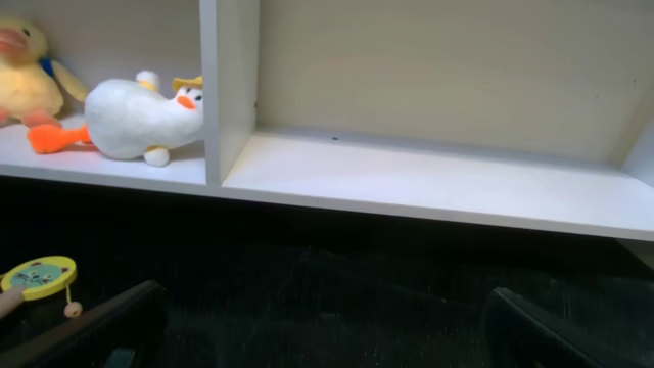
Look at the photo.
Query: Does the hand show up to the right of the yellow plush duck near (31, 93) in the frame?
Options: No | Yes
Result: Yes
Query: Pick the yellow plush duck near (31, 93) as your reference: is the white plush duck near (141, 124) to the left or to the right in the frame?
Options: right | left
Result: right
